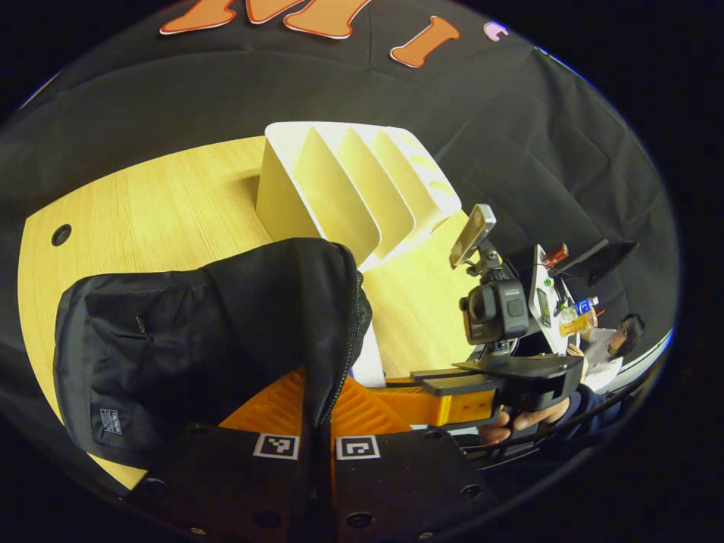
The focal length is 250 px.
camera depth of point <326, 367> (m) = 0.105
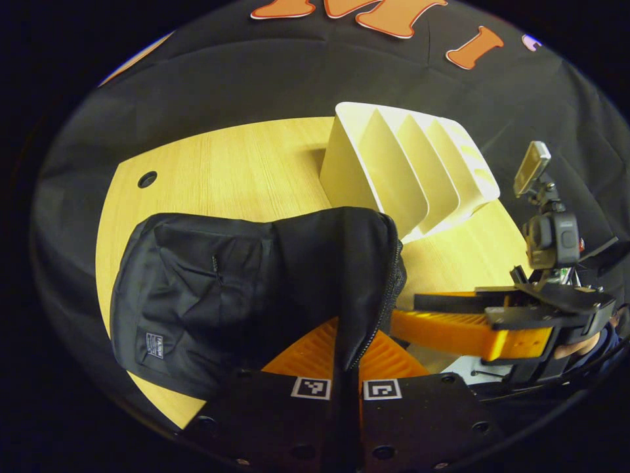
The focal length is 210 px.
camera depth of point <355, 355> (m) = 0.084
